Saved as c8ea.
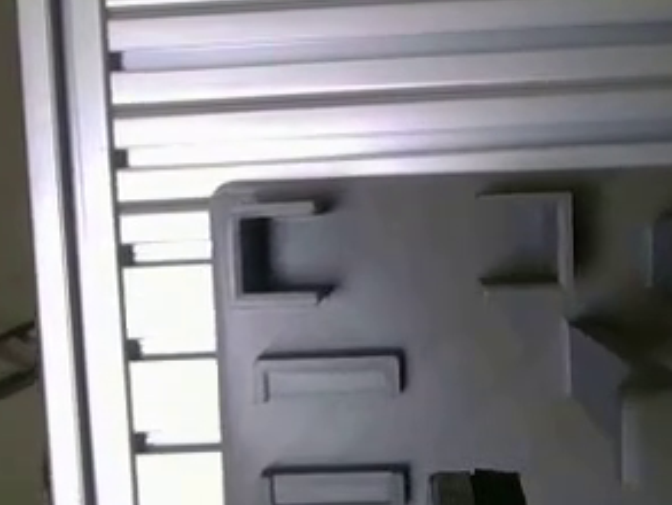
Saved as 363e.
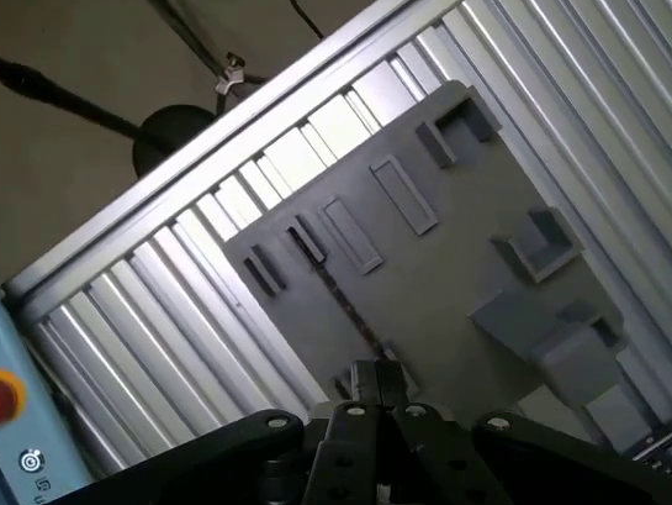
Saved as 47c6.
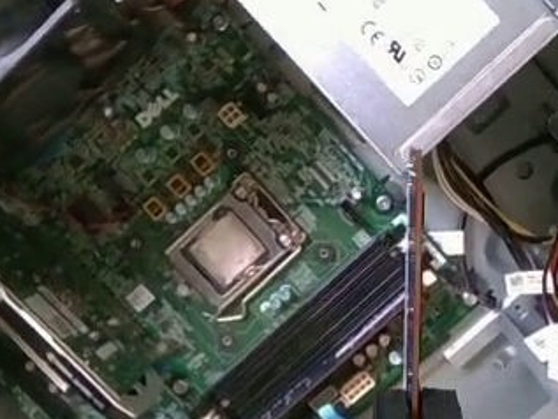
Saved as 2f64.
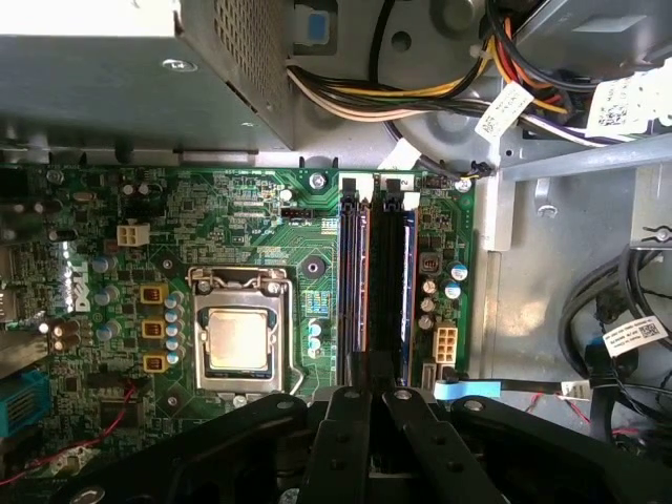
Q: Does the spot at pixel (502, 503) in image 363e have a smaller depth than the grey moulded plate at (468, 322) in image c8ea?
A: yes
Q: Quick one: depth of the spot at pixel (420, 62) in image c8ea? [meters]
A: 0.37
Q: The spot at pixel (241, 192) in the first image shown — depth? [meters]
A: 0.37
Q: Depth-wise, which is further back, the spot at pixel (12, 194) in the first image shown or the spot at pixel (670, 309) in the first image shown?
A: spot at pixel (12, 194) in the first image shown
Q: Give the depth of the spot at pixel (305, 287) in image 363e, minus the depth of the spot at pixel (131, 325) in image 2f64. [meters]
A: 0.13
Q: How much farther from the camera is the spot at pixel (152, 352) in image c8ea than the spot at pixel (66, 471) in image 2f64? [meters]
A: 0.17
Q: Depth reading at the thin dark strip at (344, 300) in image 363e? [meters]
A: 0.35
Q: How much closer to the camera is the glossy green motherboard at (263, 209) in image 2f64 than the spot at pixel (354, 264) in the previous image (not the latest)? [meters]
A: 0.17
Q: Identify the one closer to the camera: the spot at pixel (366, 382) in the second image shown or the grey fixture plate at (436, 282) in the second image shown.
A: spot at pixel (366, 382) in the second image shown
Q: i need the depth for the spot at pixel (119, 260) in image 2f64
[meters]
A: 0.21
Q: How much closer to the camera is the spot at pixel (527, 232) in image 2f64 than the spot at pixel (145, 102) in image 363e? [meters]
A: 0.91
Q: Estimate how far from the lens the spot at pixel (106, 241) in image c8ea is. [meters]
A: 0.38
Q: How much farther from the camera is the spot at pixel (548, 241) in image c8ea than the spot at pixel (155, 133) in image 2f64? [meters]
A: 0.18
